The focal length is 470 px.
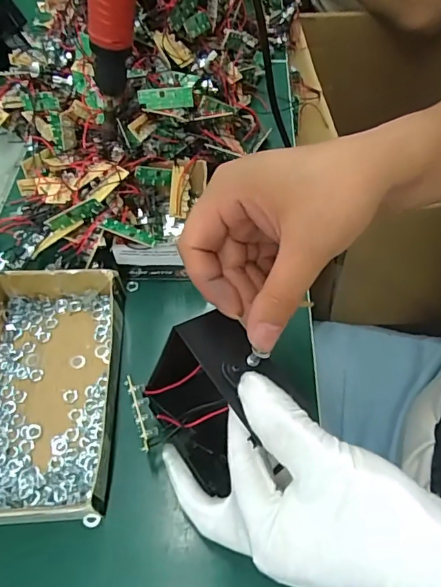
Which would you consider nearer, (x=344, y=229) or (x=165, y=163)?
(x=344, y=229)

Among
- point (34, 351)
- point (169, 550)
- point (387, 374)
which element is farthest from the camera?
point (387, 374)

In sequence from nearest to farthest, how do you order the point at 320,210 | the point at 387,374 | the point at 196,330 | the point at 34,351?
the point at 320,210 → the point at 196,330 → the point at 34,351 → the point at 387,374

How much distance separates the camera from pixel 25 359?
0.379 metres

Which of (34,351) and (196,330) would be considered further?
(34,351)

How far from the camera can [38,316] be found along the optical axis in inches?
15.70

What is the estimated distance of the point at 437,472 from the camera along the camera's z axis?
1.172ft

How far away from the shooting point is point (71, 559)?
0.311 metres

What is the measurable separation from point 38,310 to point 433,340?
0.404m

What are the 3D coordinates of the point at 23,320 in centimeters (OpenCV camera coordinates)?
(-16.1, 2.1, 39.5)

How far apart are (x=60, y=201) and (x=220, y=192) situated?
21.8cm

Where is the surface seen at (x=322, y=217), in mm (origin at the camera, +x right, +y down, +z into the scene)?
(54, -41, 242)

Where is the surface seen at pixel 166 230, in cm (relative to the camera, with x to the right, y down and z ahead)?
(-5.1, -6.2, 44.7)

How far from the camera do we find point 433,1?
0.581m

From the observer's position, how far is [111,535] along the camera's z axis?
0.319 metres

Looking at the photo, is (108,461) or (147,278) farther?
(147,278)

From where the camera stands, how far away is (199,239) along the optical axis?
10.09 inches

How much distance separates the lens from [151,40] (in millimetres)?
460

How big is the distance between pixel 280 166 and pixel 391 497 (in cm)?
17.1

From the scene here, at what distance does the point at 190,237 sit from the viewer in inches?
10.10

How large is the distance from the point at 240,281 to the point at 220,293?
0.82 inches

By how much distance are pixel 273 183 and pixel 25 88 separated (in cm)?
40.2

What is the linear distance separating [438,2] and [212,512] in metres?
0.659
